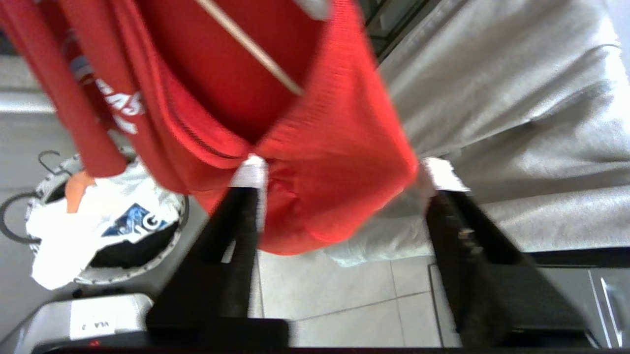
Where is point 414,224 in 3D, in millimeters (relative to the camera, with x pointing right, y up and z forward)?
(159, -71, 509)

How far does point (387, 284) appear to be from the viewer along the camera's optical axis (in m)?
1.175

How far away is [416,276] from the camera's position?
121.0cm

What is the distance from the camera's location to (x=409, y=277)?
1202 millimetres

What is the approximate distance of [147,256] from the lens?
2.922ft

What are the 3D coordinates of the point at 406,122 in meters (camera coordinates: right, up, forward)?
(0.153, 0.097, 0.529)

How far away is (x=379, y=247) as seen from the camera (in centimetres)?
57.1

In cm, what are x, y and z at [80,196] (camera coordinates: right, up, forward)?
(-63.1, -4.3, 85.1)

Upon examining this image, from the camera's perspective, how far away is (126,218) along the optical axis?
0.857 metres

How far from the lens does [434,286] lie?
123.1 cm

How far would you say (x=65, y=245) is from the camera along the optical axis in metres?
0.823

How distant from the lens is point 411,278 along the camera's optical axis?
1205mm
